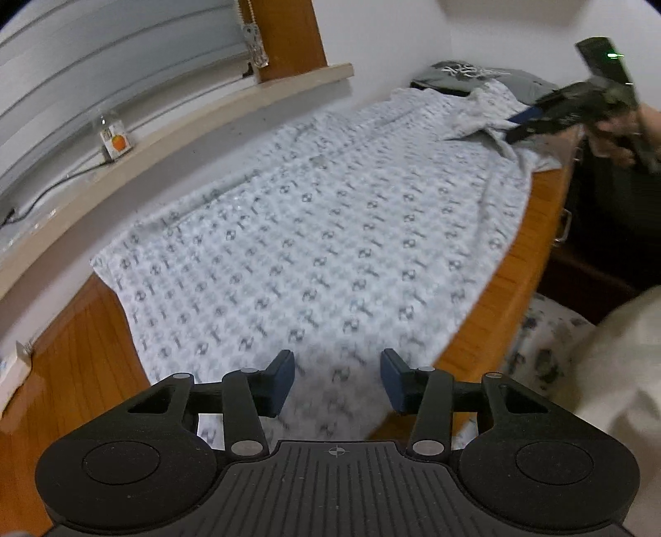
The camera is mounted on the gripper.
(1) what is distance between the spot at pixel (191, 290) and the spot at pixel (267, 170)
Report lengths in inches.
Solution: Approximately 7.6 inches.
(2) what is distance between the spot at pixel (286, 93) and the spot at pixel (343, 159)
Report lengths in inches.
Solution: Approximately 6.9 inches.
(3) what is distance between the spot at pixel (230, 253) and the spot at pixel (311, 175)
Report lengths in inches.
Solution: Approximately 5.7 inches.
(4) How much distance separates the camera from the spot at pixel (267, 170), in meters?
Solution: Looks like 0.361 meters.
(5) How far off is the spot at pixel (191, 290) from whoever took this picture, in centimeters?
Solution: Its depth is about 24.1 centimeters.
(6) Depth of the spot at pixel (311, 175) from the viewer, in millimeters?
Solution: It's about 345 millimeters away.
